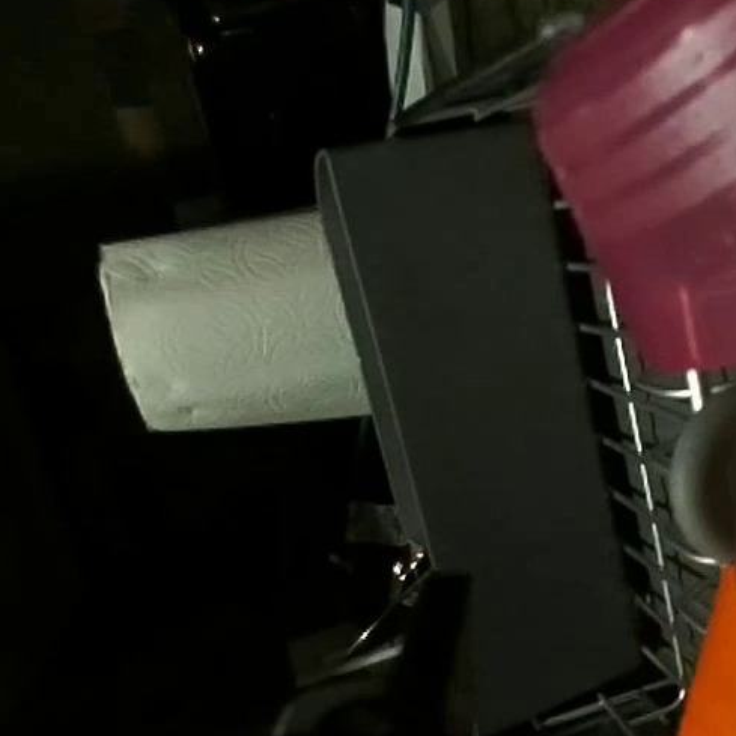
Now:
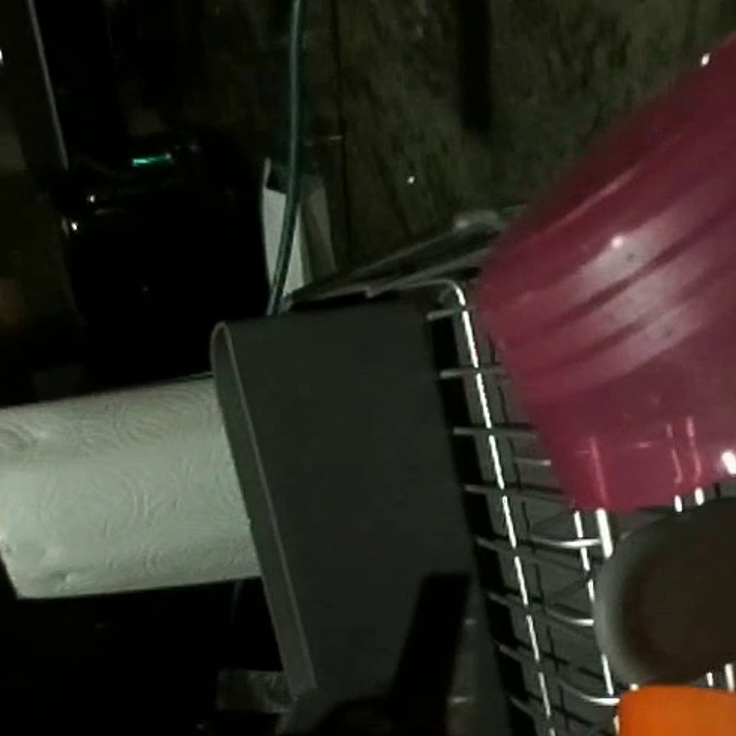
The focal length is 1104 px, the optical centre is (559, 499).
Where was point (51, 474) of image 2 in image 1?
[173, 309]
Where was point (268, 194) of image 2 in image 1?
[389, 9]
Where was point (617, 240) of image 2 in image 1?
[687, 34]
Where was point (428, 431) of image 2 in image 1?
[540, 267]
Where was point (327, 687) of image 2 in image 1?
[435, 530]
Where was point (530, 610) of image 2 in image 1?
[643, 458]
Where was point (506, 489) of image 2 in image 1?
[620, 331]
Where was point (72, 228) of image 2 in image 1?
[199, 51]
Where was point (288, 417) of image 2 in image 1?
[392, 252]
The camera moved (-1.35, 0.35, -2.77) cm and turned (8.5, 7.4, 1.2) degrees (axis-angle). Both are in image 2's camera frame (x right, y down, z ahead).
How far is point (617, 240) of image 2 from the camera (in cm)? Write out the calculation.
In image 1: (687, 34)
Lens distortion: small
With the camera's turn undone = (687, 34) rotated by (-8.5, -7.4, -1.2) degrees = (533, 218)
Parallax in x = 533 − 617 = -84 px
Pixels from centre = 533 − 559 = -26 px
Depth = (focal length × move right − pixels from centre × move ahead) ÷ parallax = (1104 × (-1.35) − (-26) × (-2.77)) ÷ (-84) = (-1490.4 − 72.02) ÷ (-84) = -1562.42 ÷ (-84) = 18.6 cm
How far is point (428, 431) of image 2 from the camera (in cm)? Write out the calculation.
In image 1: (540, 267)
Lens distortion: small
With the camera's turn undone = (540, 267) rotated by (-8.5, -7.4, -1.2) degrees = (395, 435)
Parallax in x = 395 − 428 = -33 px
Pixels from centre = 395 − 559 = -164 px
Depth = (focal length × move right − pixels from centre × move ahead) ÷ parallax = (1104 × (-1.35) − (-164) × (-2.77)) ÷ (-33) = (-1490.4 − 454.28) ÷ (-33) = -1944.68 ÷ (-33) = 58.9 cm
